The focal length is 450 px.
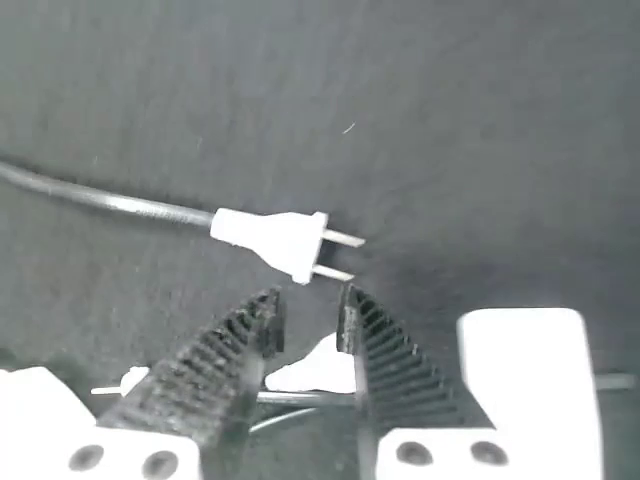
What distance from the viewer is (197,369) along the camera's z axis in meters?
0.094

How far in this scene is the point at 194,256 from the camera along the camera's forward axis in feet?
0.569

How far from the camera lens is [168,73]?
0.176m

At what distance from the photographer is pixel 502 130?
5.94 inches

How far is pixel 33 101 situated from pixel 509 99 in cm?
18.4

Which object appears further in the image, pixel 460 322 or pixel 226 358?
pixel 460 322

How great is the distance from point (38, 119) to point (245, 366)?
153mm

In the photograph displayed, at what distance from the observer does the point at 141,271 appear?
0.178m

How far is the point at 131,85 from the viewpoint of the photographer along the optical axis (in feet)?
0.587

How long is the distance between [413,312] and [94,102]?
0.148 m

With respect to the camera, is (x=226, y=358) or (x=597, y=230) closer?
(x=226, y=358)

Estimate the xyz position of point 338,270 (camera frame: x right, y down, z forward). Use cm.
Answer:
(0.8, 1.3, 16.2)

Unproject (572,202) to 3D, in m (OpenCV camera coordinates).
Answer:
(0.083, -0.010, 0.147)

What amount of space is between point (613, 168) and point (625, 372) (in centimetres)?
6.5

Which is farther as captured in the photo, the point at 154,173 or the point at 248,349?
the point at 154,173

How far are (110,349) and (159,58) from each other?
11.6 cm

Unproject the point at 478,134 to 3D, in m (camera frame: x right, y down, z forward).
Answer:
(0.055, -0.033, 0.153)

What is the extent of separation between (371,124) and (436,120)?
2.2cm

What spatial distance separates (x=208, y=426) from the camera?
8.0cm

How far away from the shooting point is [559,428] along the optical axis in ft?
0.419

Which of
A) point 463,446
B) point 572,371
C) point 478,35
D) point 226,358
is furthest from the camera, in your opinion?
point 478,35

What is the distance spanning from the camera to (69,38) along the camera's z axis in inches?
7.26

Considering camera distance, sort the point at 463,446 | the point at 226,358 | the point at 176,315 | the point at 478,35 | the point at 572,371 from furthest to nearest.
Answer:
the point at 176,315 → the point at 478,35 → the point at 572,371 → the point at 226,358 → the point at 463,446
